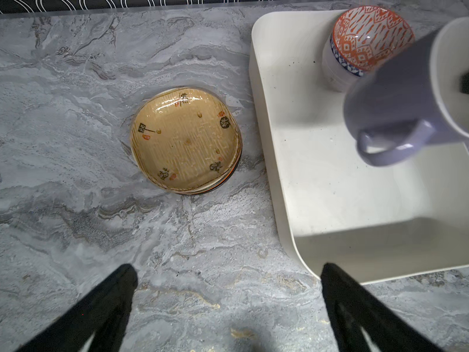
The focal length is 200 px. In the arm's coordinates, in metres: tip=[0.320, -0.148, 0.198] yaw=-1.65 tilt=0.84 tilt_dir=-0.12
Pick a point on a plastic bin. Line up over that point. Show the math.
Plastic bin: pixel (259, 91)
Where the gripper would land: (221, 258)
Offset right in the picture: about 0.053 m
Offset up in the picture: about 0.208 m
Picture right, in the arm's axes = (cos(yaw), sin(yaw)) = (cos(-1.65), sin(-1.65)) = (-0.079, -0.997)
Picture up, in the arm's axes = (-sin(yaw), cos(yaw)) = (0.997, -0.079)
Move = offset right * picture right + offset up * picture up = 0.053 * (-0.079, -0.997) + 0.208 * (0.997, -0.079) = (0.203, -0.069) m
Goal = tip + move = (0.320, -0.148) + (0.203, -0.069) = (0.523, -0.217) m
Length of the move = sqrt(0.203^2 + (-0.069)^2) = 0.214 m
Lined up before moving (within 0.02 m)? 0.214 >= 0.02, so no
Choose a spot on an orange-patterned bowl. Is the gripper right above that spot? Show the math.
Orange-patterned bowl: pixel (372, 37)
Where the gripper would land: (221, 258)
Offset right in the picture: about 0.252 m
Offset up in the picture: about 0.320 m
Picture right, in the arm's axes = (cos(yaw), sin(yaw)) = (cos(-1.65), sin(-1.65)) = (-0.079, -0.997)
Picture up, in the arm's axes = (-sin(yaw), cos(yaw)) = (0.997, -0.079)
Move = offset right * picture right + offset up * picture up = 0.252 * (-0.079, -0.997) + 0.320 * (0.997, -0.079) = (0.299, -0.277) m
Goal = tip + move = (0.320, -0.148) + (0.299, -0.277) = (0.619, -0.425) m
Length of the move = sqrt(0.299^2 + (-0.277)^2) = 0.408 m
Lined up (within 0.02 m)? 0.408 >= 0.02, so no
